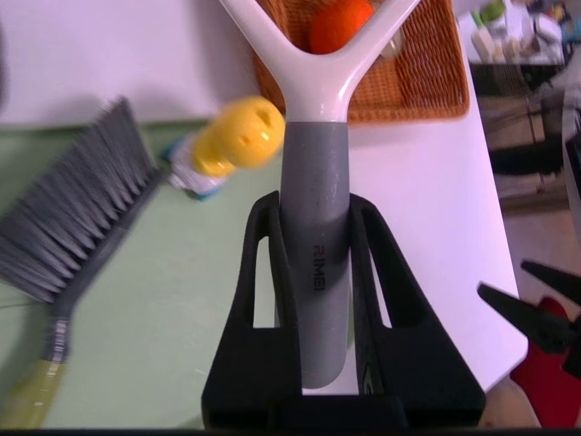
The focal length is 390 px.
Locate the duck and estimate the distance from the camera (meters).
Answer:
(241,136), 0.272 meters

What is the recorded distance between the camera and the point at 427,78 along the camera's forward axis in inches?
21.64

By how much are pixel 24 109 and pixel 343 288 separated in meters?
0.301

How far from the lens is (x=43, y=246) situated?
25.6 centimetres

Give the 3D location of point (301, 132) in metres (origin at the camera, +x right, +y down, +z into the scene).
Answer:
(0.003, -0.025, 0.115)

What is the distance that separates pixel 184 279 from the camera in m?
0.348

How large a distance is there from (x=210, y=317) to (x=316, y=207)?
27.3 cm

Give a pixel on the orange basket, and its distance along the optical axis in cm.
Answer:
(427, 72), 54.9 cm

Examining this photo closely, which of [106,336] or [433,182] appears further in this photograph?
[433,182]

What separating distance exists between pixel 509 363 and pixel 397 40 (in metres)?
0.541

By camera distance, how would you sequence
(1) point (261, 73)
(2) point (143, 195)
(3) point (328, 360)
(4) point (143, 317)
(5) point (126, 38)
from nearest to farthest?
1. (3) point (328, 360)
2. (2) point (143, 195)
3. (4) point (143, 317)
4. (5) point (126, 38)
5. (1) point (261, 73)

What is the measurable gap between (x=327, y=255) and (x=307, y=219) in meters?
0.012

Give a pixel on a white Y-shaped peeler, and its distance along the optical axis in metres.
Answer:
(314, 200), 0.115 metres

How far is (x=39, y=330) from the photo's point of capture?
27.9 cm

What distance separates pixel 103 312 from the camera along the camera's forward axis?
30.6 cm

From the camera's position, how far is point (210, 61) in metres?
0.398

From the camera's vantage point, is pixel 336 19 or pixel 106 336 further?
pixel 336 19

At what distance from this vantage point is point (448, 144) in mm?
625

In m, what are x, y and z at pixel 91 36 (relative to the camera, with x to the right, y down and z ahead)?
(-0.175, -0.159, 0.334)

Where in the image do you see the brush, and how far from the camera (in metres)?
(71, 200), 0.264 metres

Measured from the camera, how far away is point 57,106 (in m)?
0.309
